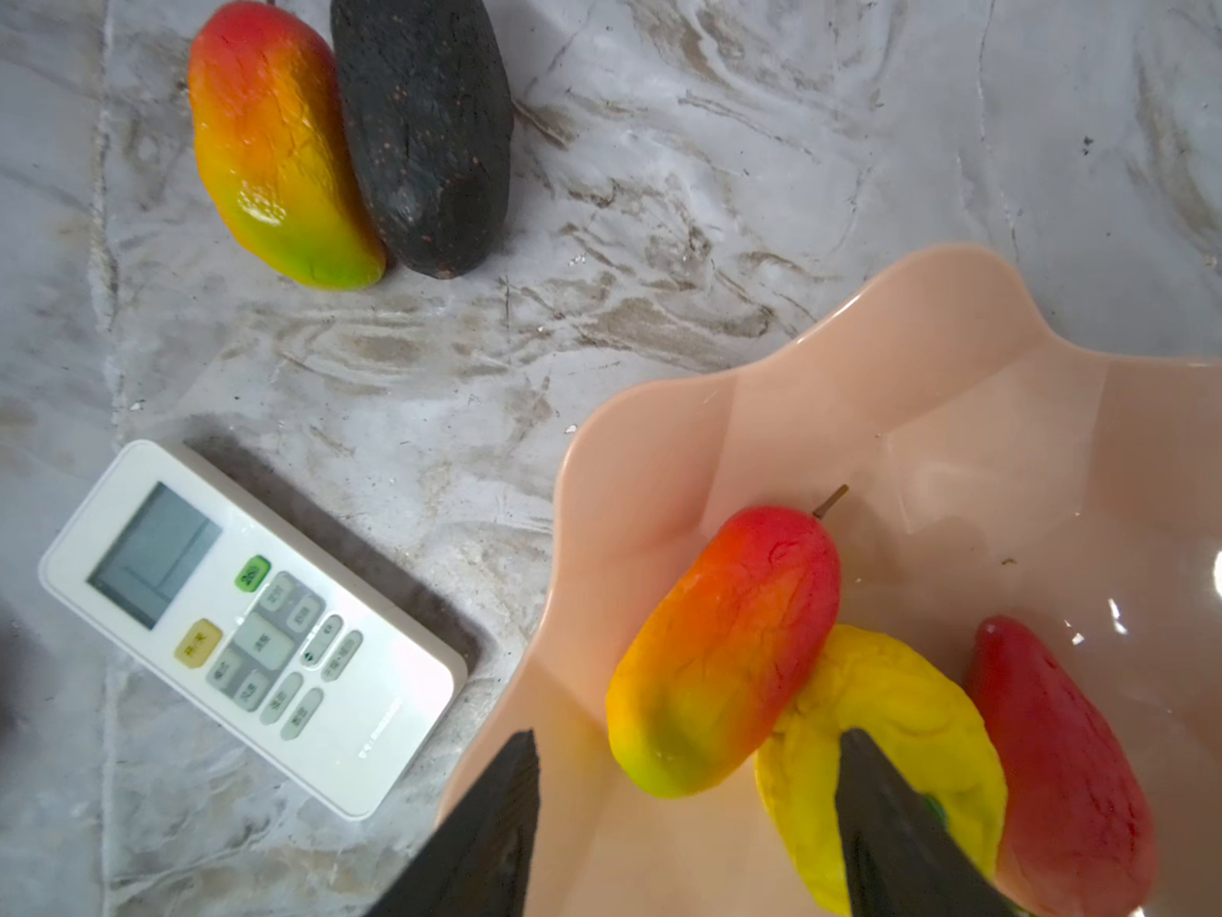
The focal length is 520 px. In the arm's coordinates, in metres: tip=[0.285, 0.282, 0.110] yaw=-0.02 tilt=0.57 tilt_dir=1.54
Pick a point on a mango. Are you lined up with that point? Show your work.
Mango: at (722, 661)
Spot straight below the gripper: (683, 696)
Gap right in the picture: about 0.009 m
Gap up in the picture: about 0.007 m
Picture right, in the arm's axes = (cos(yaw), sin(yaw)) = (cos(-0.02), sin(-0.02)) = (1.000, -0.020)
Picture up, in the arm's axes = (-sin(yaw), cos(yaw)) = (0.020, 1.000)
Move = gap right * picture right + gap up * picture up = 0.009 * (1.000, -0.020) + 0.007 * (0.020, 1.000) = (0.009, 0.007) m
Target = tip + move = (0.285, 0.282) + (0.009, 0.007) = (0.294, 0.289) m
Length of the move = sqrt(0.009^2 + 0.007^2) = 0.011 m
Lined up (within 0.02 m)? 0.011 < 0.02, so yes
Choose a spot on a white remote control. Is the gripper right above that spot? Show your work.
White remote control: at (253, 630)
Spot straight below the gripper: (683, 696)
Gap right in the picture: about -0.136 m
Gap up in the picture: about 0.007 m
Picture right, in the arm's axes = (cos(yaw), sin(yaw)) = (cos(-0.02), sin(-0.02)) = (1.000, -0.020)
Picture up, in the arm's axes = (-sin(yaw), cos(yaw)) = (0.020, 1.000)
Move = gap right * picture right + gap up * picture up = -0.136 * (1.000, -0.020) + 0.007 * (0.020, 1.000) = (-0.136, 0.010) m
Target = tip + move = (0.285, 0.282) + (-0.136, 0.010) = (0.149, 0.292) m
Length of the move = sqrt((-0.136)^2 + 0.010^2) = 0.136 m
Lined up (within 0.02 m)? 0.136 >= 0.02, so no
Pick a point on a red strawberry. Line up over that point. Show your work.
Red strawberry: at (1059, 766)
Spot straight below the gripper: (683, 696)
Gap right in the picture: about 0.101 m
Gap up in the picture: about -0.023 m
Picture right, in the arm's axes = (cos(yaw), sin(yaw)) = (cos(-0.02), sin(-0.02)) = (1.000, -0.020)
Picture up, in the arm's axes = (-sin(yaw), cos(yaw)) = (0.020, 1.000)
Move = gap right * picture right + gap up * picture up = 0.101 * (1.000, -0.020) + (-0.023) * (0.020, 1.000) = (0.101, -0.025) m
Target = tip + move = (0.285, 0.282) + (0.101, -0.025) = (0.386, 0.257) m
Length of the move = sqrt(0.101^2 + (-0.025)^2) = 0.104 m
Lined up to begin with (within 0.02 m)? 0.104 >= 0.02, so no
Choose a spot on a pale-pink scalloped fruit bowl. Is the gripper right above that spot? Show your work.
Pale-pink scalloped fruit bowl: at (1005, 323)
Spot straight below the gripper: (683, 696)
Gap right in the picture: about 0.085 m
Gap up in the picture: about 0.088 m
Picture right, in the arm's axes = (cos(yaw), sin(yaw)) = (cos(-0.02), sin(-0.02)) = (1.000, -0.020)
Picture up, in the arm's axes = (-sin(yaw), cos(yaw)) = (0.020, 1.000)
Move = gap right * picture right + gap up * picture up = 0.085 * (1.000, -0.020) + 0.088 * (0.020, 1.000) = (0.087, 0.086) m
Target = tip + move = (0.285, 0.282) + (0.087, 0.086) = (0.372, 0.368) m
Length of the move = sqrt(0.087^2 + 0.086^2) = 0.122 m
Lined up (within 0.02 m)? 0.122 >= 0.02, so no
